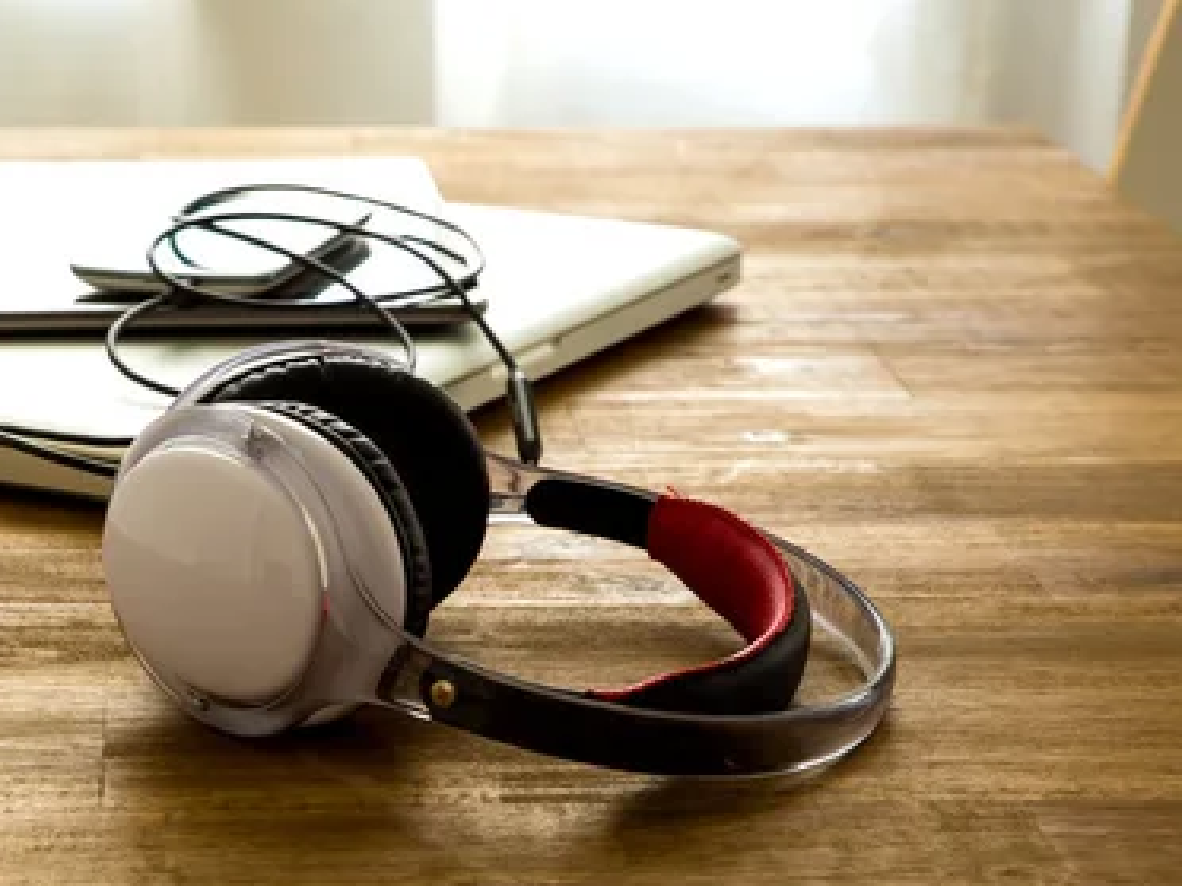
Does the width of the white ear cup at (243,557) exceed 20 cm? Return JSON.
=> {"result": false}
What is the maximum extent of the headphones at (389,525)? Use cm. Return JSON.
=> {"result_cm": 20.6}
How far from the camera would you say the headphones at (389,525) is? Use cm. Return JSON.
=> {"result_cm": 99.6}
